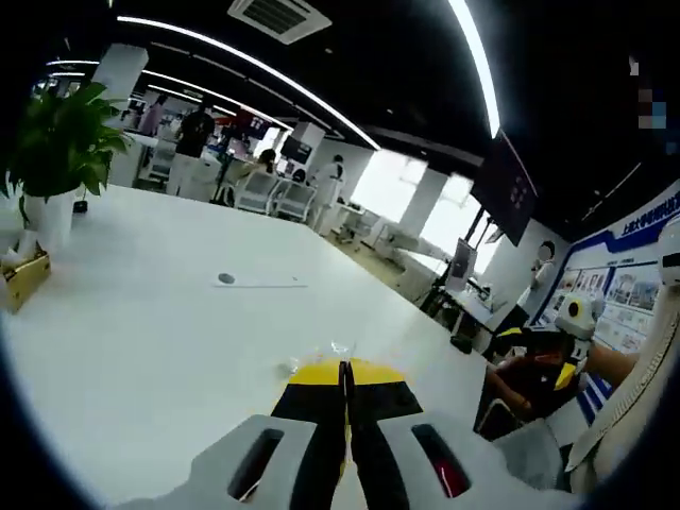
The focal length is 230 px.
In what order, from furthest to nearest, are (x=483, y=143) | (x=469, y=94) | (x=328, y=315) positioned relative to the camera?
1. (x=483, y=143)
2. (x=469, y=94)
3. (x=328, y=315)

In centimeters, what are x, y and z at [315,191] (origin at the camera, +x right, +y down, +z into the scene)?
(-44.9, -96.4, 330.8)

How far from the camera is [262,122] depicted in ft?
9.30

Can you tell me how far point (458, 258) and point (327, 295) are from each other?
656 mm

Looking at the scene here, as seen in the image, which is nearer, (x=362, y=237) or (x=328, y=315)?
(x=328, y=315)

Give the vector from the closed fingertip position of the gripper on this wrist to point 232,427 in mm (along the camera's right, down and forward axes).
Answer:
(-130, 153, 58)

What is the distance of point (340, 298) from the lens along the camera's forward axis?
65.9 cm

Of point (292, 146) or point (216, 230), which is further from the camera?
point (292, 146)

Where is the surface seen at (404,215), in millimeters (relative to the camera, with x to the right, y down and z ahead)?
(1438, -968, 5243)

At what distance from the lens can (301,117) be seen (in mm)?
5755

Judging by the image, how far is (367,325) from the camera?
0.58 meters

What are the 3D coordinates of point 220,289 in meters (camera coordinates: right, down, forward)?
(-0.261, 0.072, 0.418)

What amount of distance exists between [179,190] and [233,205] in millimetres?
769

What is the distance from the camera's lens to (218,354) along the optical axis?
0.28m

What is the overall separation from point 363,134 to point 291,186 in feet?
9.45

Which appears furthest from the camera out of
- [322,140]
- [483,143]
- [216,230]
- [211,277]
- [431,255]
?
[322,140]

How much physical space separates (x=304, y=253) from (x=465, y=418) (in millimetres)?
775

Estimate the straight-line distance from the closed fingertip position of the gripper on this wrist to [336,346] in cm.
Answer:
34.2

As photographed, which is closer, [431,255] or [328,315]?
[328,315]

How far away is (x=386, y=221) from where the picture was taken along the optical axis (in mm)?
5373

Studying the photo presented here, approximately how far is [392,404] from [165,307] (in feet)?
1.28

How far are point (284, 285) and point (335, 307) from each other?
148mm

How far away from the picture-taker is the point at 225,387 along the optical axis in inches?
9.14

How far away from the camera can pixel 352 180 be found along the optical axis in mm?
5992

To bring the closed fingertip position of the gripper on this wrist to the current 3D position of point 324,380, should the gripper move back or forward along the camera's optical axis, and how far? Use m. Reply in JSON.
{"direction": "back", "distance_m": 0.039}

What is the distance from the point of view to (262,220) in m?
1.03

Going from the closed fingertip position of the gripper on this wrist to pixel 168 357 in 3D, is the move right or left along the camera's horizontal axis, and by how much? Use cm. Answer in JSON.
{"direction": "left", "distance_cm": 23.9}
